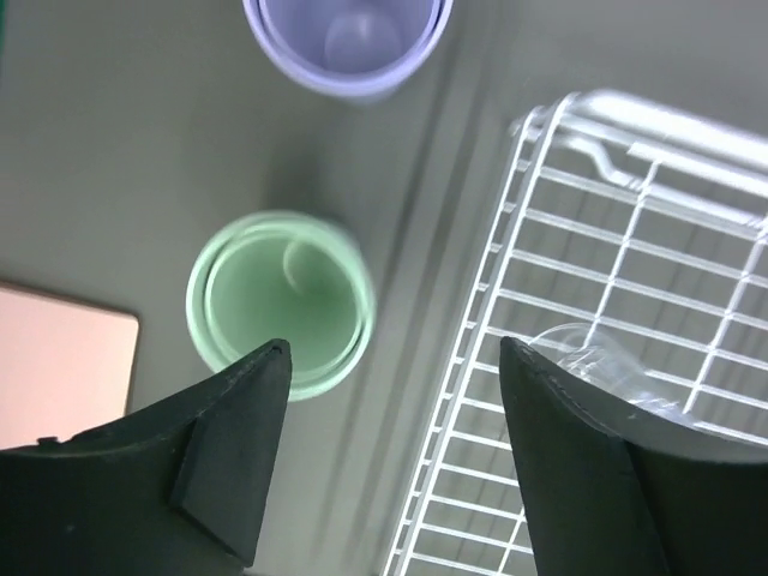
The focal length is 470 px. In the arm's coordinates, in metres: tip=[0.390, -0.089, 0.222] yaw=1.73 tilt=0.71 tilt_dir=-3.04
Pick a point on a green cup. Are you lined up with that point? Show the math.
Green cup: at (279, 275)
Going straight down, the gripper lands at: (384, 270)
Error right in the image ~ -0.077 m
Error up in the image ~ -0.003 m
Image right, in the arm's axes = (cos(yaw), sin(yaw)) = (cos(1.73), sin(1.73)) = (-0.159, 0.987)
Image up, in the arm's axes = (-sin(yaw), cos(yaw)) = (-0.987, -0.159)
Move = error right * image right + error up * image up = -0.077 * (-0.159, 0.987) + (-0.003) * (-0.987, -0.159) = (0.015, -0.076) m
Goal = tip + move = (0.390, -0.089) + (0.015, -0.076) = (0.405, -0.165) m
Distance to move = sqrt(0.015**2 + (-0.076)**2) = 0.077 m
Lined up (within 0.02 m)? 0.077 >= 0.02, so no
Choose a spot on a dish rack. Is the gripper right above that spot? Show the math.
Dish rack: at (628, 231)
Going straight down, the gripper lands at: (384, 270)
Error right in the image ~ 0.176 m
Error up in the image ~ 0.028 m
Image right, in the arm's axes = (cos(yaw), sin(yaw)) = (cos(1.73), sin(1.73)) = (-0.159, 0.987)
Image up, in the arm's axes = (-sin(yaw), cos(yaw)) = (-0.987, -0.159)
Move = error right * image right + error up * image up = 0.176 * (-0.159, 0.987) + 0.028 * (-0.987, -0.159) = (-0.056, 0.169) m
Goal = tip + move = (0.390, -0.089) + (-0.056, 0.169) = (0.334, 0.080) m
Distance to move = sqrt((-0.056)**2 + 0.169**2) = 0.178 m
Lined up (within 0.02 m)? 0.178 >= 0.02, so no
